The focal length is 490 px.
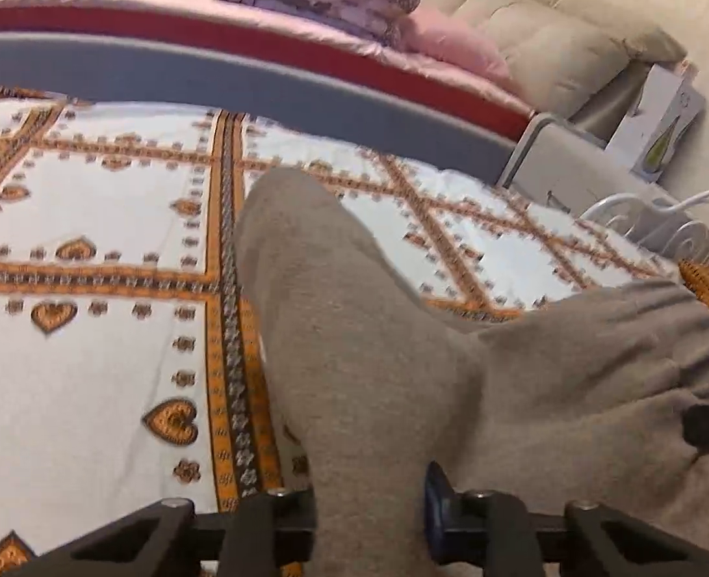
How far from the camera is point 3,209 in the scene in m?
0.278

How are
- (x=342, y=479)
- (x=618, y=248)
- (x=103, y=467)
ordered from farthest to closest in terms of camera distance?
(x=618, y=248)
(x=103, y=467)
(x=342, y=479)

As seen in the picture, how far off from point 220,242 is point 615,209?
1.080 meters

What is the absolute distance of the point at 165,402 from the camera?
0.192 m

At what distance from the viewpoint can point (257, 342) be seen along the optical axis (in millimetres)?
247

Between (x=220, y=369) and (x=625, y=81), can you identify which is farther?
(x=625, y=81)

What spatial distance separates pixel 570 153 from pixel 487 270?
31.98 inches

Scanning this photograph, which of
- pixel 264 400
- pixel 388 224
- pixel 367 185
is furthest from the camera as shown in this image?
pixel 367 185

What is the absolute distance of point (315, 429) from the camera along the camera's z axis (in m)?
0.142

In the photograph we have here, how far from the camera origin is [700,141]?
115.8 centimetres

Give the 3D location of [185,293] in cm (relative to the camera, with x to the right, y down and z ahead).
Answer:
(-9.6, 0.1, 26.4)

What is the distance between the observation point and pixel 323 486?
5.00 inches

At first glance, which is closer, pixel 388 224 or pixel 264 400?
pixel 264 400

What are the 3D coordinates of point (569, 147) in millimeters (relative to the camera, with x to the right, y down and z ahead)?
(520, -363, 1081)

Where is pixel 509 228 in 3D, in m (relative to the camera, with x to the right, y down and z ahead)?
(0.199, -0.082, 0.607)

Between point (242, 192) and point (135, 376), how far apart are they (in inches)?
9.82

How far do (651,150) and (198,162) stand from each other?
4.493 ft

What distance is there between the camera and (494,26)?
4.878 feet

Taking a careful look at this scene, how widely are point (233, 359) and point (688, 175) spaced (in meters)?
1.514

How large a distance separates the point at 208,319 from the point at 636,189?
3.851ft

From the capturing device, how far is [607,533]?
0.078m

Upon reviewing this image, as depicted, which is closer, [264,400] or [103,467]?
[103,467]

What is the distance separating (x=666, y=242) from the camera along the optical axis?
112.8 cm
